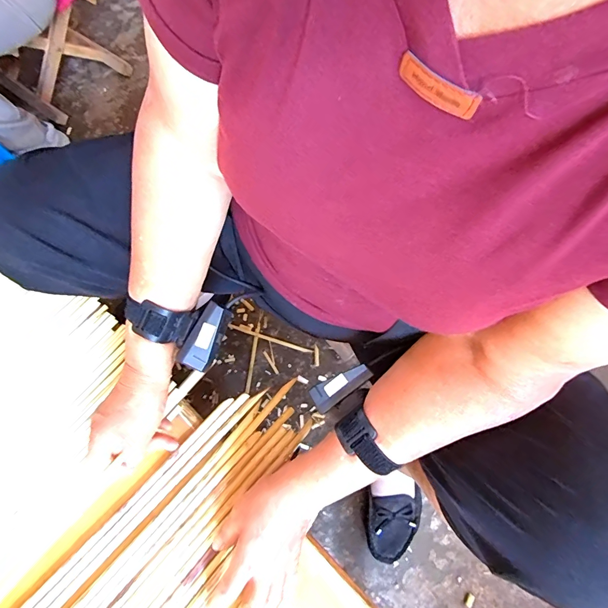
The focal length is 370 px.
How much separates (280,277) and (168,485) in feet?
0.908

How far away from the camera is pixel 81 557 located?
402 millimetres

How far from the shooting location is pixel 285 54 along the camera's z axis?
0.612 ft

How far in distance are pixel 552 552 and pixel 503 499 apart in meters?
0.042

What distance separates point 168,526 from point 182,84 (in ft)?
1.421

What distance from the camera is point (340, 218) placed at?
0.242m

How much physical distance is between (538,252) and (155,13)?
255 millimetres

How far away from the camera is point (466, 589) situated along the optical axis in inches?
23.68

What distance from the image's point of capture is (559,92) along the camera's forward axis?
0.145 m

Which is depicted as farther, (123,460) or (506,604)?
(506,604)

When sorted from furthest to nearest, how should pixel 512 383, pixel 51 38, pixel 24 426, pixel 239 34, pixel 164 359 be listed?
pixel 51 38 → pixel 24 426 → pixel 164 359 → pixel 512 383 → pixel 239 34

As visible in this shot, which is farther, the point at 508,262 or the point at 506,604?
the point at 506,604

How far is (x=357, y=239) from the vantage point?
0.805 ft

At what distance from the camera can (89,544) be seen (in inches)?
16.07

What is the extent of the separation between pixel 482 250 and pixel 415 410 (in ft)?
0.557

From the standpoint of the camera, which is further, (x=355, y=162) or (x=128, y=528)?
(x=128, y=528)

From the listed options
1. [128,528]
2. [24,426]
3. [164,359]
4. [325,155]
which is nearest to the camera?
[325,155]

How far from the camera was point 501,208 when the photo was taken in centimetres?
18.2

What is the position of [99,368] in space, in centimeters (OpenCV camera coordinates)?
(-26.5, 8.4, 48.5)

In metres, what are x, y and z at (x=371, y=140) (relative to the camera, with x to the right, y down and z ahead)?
(0.036, -0.088, 0.201)

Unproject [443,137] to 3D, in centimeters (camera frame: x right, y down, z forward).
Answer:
(6.7, -8.1, 18.1)

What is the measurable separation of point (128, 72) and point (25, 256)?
0.905 metres

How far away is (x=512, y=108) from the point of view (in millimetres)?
157
